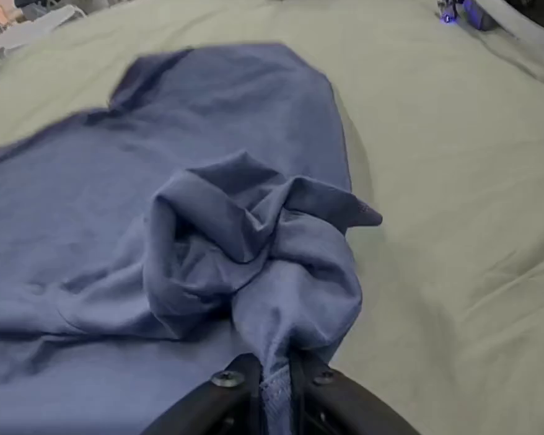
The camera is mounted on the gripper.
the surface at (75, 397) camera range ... 16.2 cm
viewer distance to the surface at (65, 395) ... 16.4 cm
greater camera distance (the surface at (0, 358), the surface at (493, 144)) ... the surface at (493, 144)
